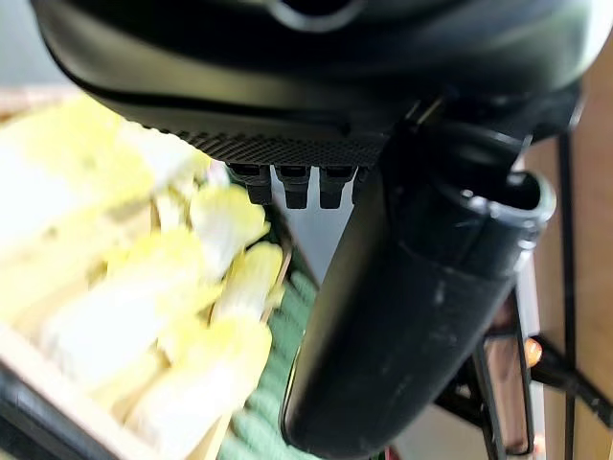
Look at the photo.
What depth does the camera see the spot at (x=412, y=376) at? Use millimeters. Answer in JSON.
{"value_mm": 56}
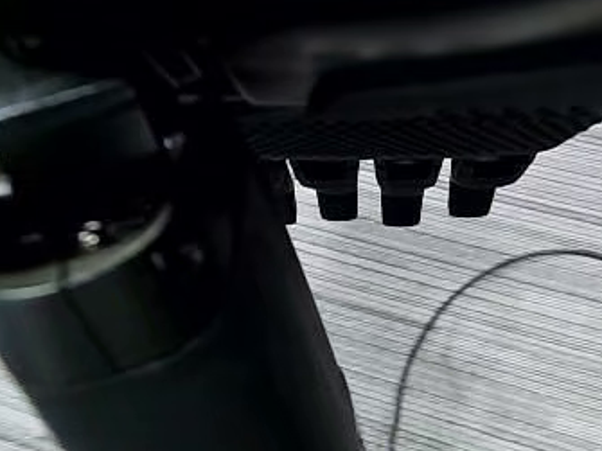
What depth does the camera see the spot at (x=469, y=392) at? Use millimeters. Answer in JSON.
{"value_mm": 579}
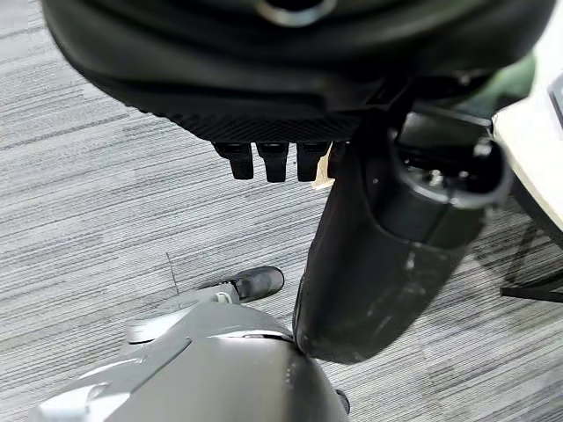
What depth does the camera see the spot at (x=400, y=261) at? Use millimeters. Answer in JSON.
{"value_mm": 56}
